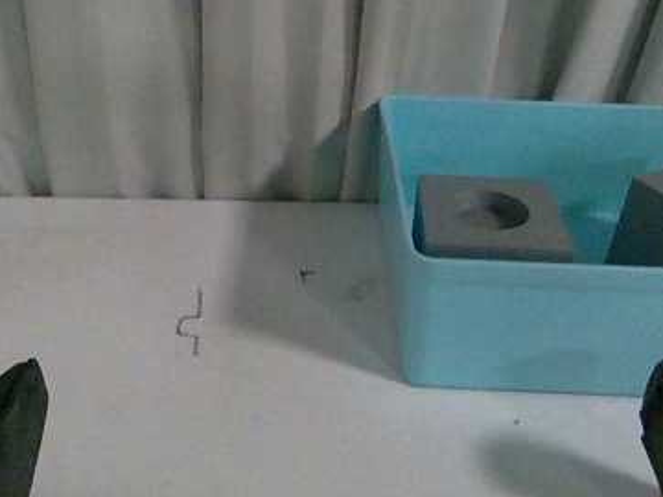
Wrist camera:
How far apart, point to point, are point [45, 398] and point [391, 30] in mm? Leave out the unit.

497

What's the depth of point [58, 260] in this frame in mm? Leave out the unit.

559

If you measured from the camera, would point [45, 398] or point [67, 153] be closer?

point [45, 398]

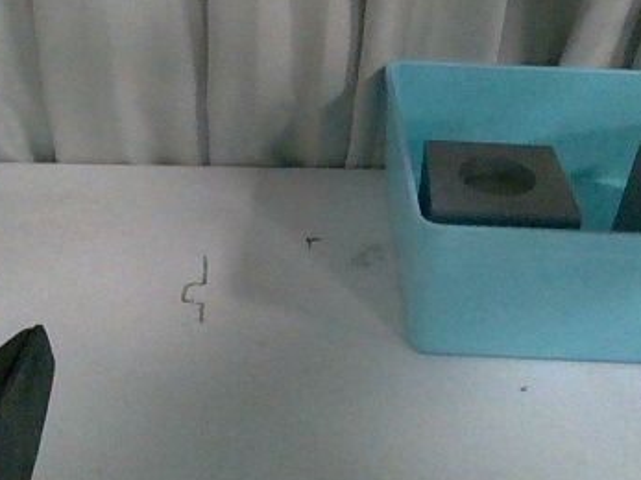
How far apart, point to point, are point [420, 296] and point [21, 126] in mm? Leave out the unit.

379

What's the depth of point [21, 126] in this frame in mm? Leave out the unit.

613

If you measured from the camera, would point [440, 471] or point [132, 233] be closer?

point [440, 471]

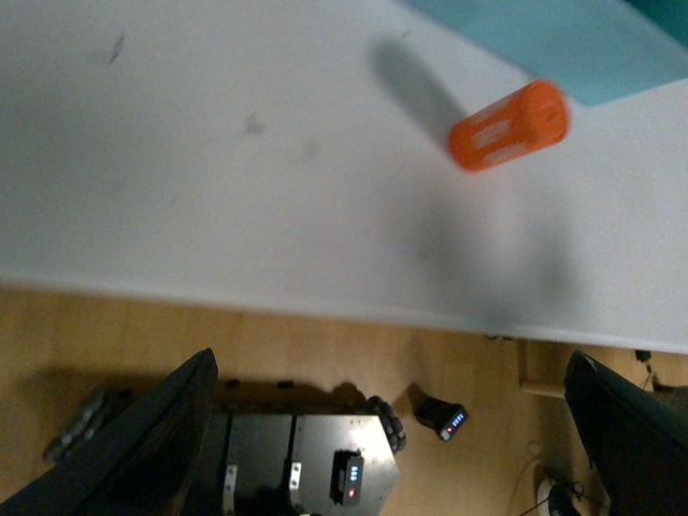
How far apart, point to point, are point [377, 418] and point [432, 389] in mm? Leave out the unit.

298

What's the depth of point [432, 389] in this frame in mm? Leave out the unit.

1263

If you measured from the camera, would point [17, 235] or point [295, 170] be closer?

point [17, 235]

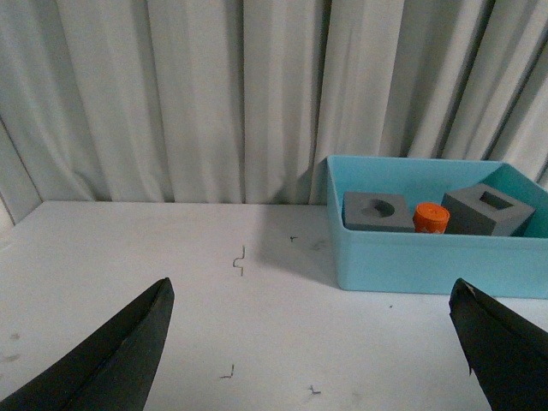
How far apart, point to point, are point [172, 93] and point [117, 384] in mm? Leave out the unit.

519

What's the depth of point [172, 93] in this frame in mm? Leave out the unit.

527

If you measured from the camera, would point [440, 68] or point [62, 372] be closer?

point [62, 372]

